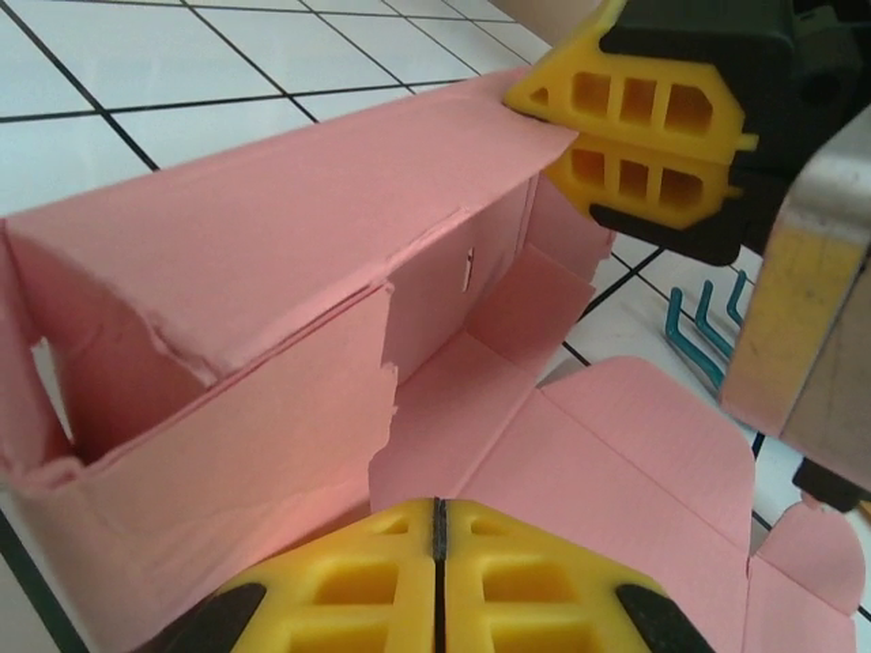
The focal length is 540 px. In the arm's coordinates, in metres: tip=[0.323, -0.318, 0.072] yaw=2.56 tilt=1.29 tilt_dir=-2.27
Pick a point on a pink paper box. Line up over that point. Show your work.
Pink paper box: at (237, 305)
Spot straight below the gripper: (347, 632)
Error right in the image ≈ -0.040 m
Error up in the image ≈ 0.000 m
Image right, in the arm's axes = (cos(yaw), sin(yaw)) = (cos(2.56), sin(2.56)) = (-0.836, 0.549)
Image up, in the arm's axes = (-sin(yaw), cos(yaw)) = (-0.549, -0.836)
Move = error right × image right + error up × image up = -0.040 × (-0.836, 0.549) + 0.000 × (-0.549, -0.836) = (0.033, -0.022) m
Goal = tip + move = (0.323, -0.318) + (0.033, -0.022) = (0.356, -0.340) m
Distance to move = √(0.033² + (-0.022)²) = 0.040 m
Lined up to begin with (within 0.02 m)? 0.040 ≥ 0.02, so no
